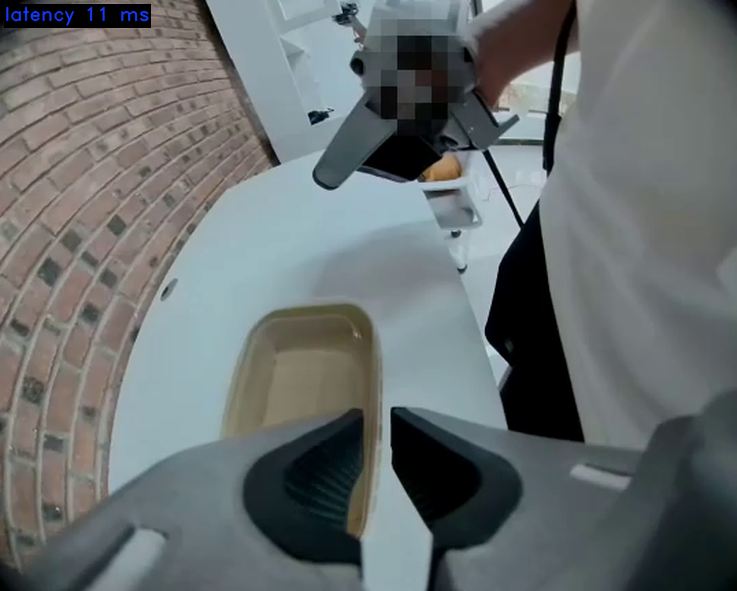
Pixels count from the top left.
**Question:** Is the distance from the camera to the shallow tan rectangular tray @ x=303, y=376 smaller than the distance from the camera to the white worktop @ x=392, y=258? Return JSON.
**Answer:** {"value": true}

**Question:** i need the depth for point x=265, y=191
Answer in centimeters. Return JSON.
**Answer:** {"value_cm": 48.9}

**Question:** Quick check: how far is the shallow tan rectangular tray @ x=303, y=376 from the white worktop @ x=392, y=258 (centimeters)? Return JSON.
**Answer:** {"value_cm": 16.0}

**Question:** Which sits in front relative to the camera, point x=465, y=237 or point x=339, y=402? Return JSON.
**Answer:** {"value": "point x=339, y=402"}

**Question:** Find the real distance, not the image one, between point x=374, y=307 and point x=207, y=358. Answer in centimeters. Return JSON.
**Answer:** {"value_cm": 22.2}

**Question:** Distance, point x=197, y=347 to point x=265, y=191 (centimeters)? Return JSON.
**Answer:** {"value_cm": 42.8}

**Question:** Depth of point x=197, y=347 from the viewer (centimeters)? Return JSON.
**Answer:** {"value_cm": 23.5}

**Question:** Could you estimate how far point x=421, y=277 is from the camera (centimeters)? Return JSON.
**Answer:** {"value_cm": 21.6}

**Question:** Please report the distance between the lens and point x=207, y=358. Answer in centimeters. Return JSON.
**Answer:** {"value_cm": 22.0}

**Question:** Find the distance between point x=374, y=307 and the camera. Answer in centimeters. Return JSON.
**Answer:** {"value_cm": 20.7}

